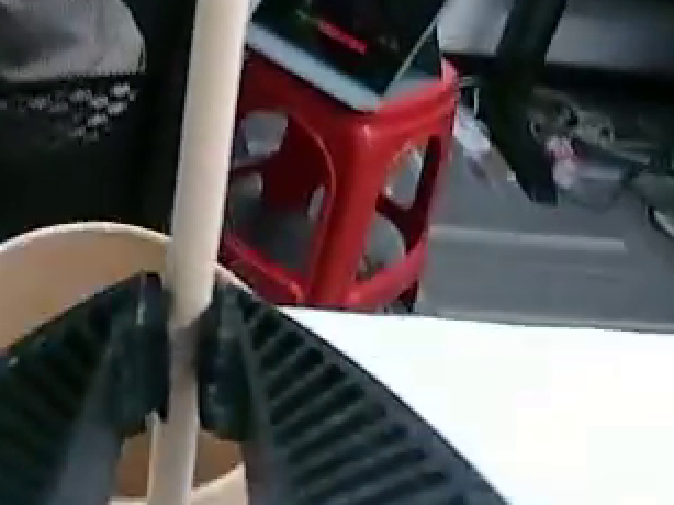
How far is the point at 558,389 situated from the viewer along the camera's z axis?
491 mm

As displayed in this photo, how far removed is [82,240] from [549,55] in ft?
6.592

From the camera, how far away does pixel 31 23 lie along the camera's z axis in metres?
0.681

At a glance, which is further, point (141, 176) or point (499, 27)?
point (499, 27)

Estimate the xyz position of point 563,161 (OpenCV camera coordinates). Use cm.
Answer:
(42.8, -17.8, 199.1)

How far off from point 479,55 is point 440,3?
35.52 inches

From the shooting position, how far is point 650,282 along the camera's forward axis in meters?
1.763

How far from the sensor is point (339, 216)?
134.9 cm

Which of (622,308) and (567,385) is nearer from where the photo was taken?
(567,385)

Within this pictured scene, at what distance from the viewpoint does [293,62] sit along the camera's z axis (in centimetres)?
131.4

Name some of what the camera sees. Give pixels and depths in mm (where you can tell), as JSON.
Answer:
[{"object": "top cup", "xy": [25, 310]}, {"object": "red stool", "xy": [343, 178], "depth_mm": 1320}]

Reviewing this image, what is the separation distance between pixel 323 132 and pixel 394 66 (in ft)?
0.407

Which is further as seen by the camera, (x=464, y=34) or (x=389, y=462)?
(x=464, y=34)

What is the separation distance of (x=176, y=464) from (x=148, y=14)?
646mm

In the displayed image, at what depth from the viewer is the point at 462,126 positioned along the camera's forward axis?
2.013 metres

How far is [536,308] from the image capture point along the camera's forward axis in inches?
64.71

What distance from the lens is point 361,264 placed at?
1.472 metres

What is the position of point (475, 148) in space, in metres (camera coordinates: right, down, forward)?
(0.264, -0.202, 1.965)
